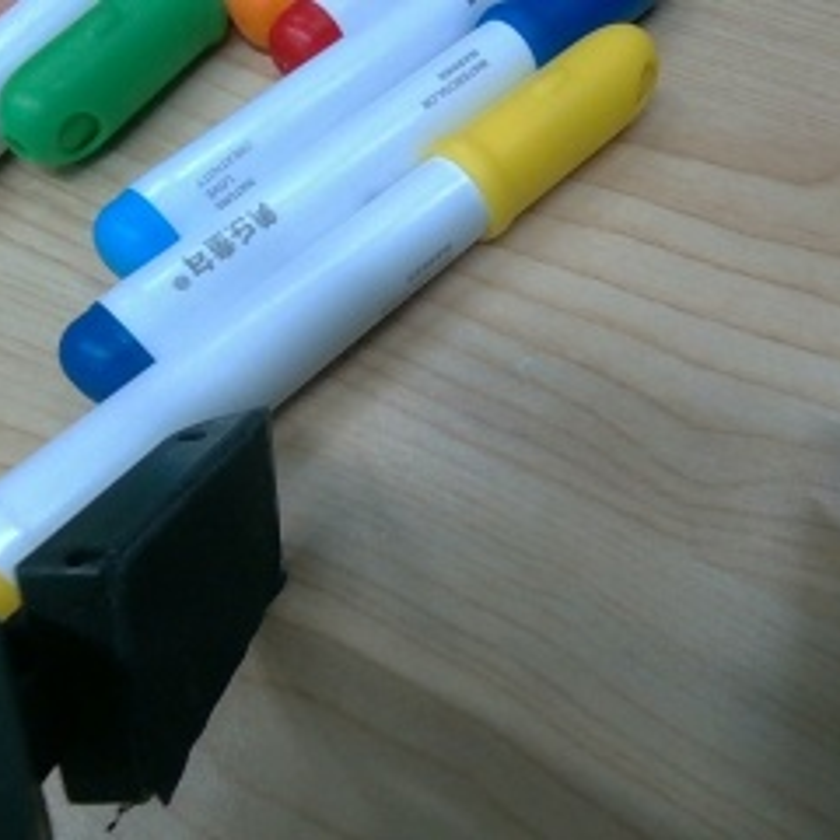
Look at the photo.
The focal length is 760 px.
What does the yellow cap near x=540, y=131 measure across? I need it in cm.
1.5

